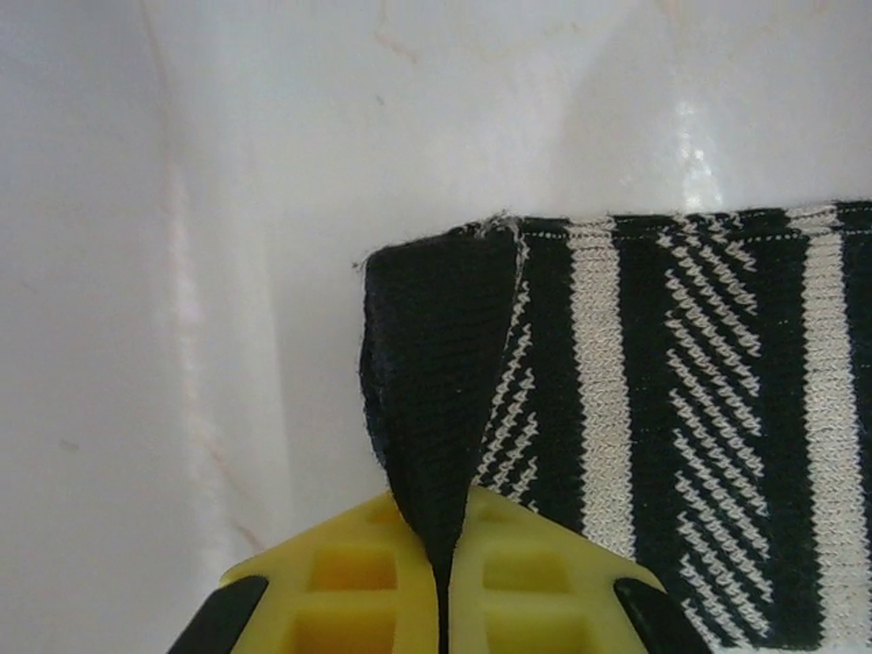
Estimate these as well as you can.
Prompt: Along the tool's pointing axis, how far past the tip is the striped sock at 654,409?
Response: 2.4 centimeters.

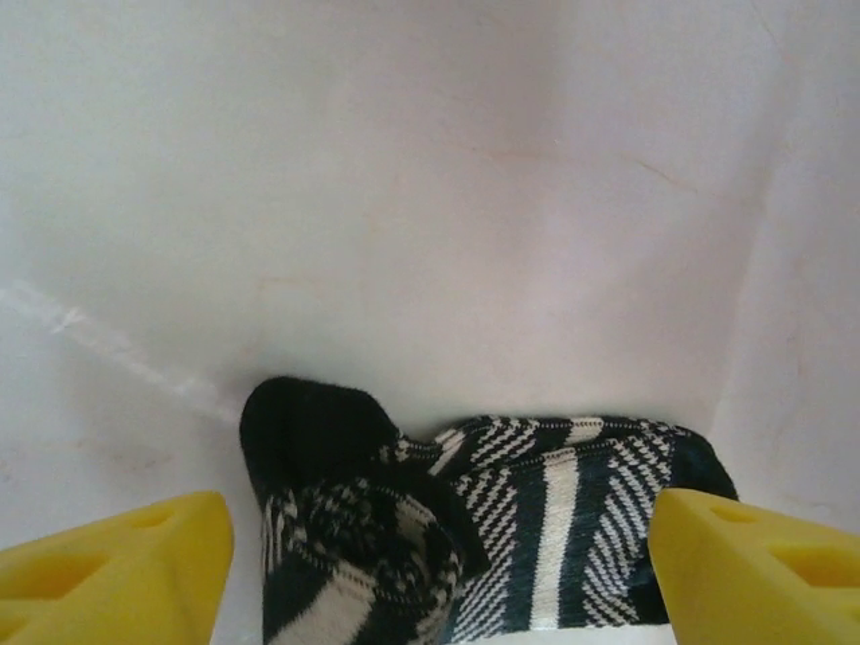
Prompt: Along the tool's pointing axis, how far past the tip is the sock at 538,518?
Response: 5.4 centimeters.

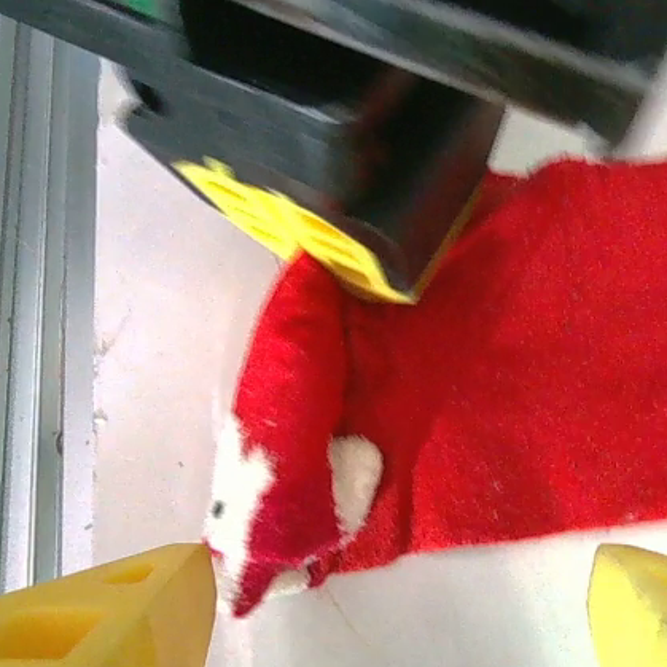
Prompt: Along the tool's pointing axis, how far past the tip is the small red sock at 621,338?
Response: 6.5 centimeters.

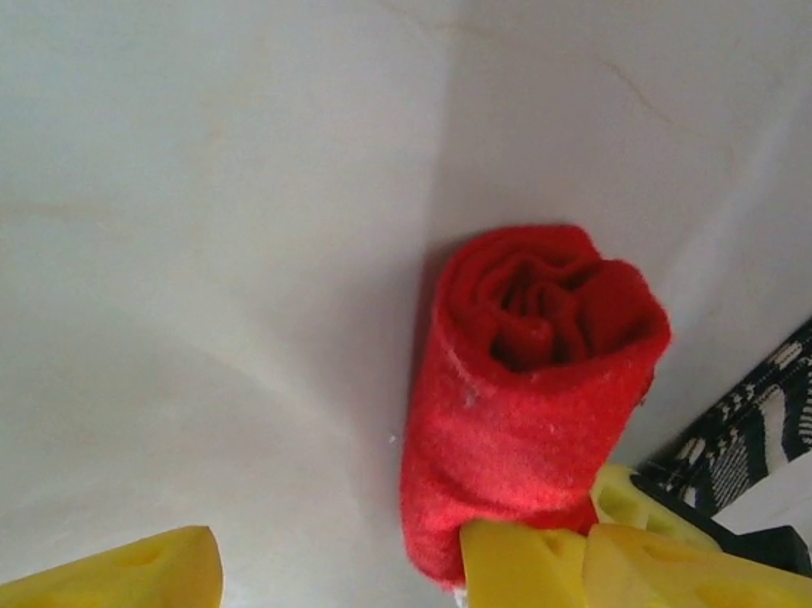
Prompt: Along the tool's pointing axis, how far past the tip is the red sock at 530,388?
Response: 2.0 centimeters.

